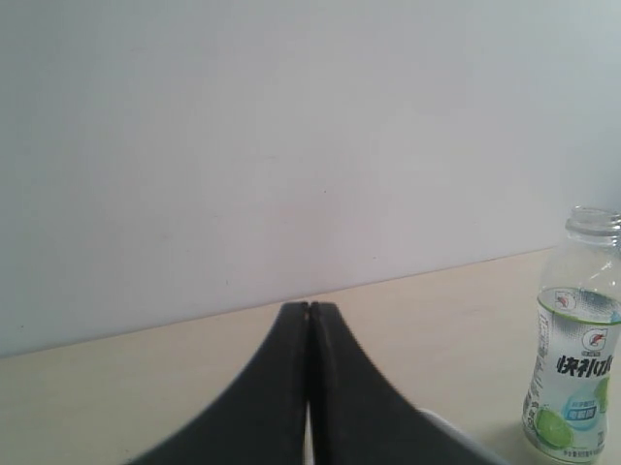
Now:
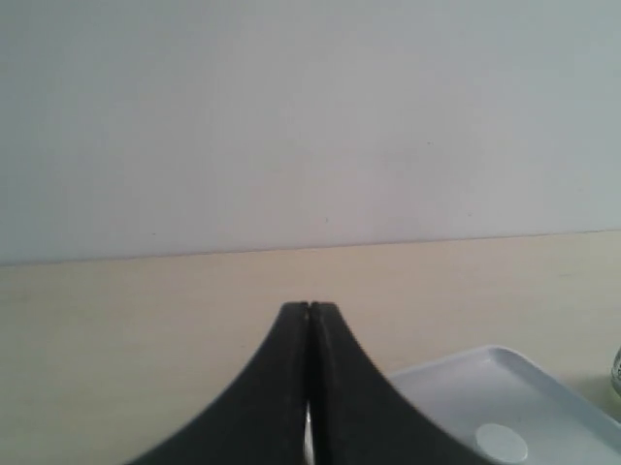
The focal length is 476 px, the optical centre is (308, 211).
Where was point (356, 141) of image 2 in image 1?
[249, 197]
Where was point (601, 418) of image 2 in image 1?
out of view
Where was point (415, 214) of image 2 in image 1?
[319, 265]
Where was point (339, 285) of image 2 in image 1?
[242, 356]
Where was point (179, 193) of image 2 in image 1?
[46, 273]
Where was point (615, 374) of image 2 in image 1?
[526, 422]
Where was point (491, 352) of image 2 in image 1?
hidden
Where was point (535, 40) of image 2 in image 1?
[414, 86]
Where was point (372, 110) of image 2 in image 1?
[262, 164]
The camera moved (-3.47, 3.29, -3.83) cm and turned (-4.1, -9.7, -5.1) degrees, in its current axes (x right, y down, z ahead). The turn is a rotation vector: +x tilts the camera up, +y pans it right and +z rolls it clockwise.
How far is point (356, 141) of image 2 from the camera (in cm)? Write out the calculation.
Match in image 1: (249, 197)
Lens distortion: small
Without the rotation = (249, 197) rotated by (4.1, 9.7, 5.1) degrees = (333, 161)
Shift in x = 333 - 356 = -23 px
Pixels from centre = 333 - 308 = 25 px
Depth = (focal length × move right - pixels from centre × move ahead) / shift = (476 × (-3.47) - 25 × (-3.83)) / (-23) = (-1651.72 - (-95.75)) / (-23) = -1555.97 / (-23) = 67.7 cm
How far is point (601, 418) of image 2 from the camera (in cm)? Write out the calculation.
Match in image 1: out of view, so can't triangulate
Depth ≈ 43.8 cm
